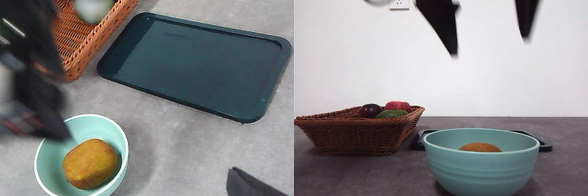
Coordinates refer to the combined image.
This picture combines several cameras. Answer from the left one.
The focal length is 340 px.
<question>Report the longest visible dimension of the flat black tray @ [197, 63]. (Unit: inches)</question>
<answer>10.7in.</answer>
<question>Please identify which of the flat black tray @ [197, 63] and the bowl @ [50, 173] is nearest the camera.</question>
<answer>The bowl.</answer>
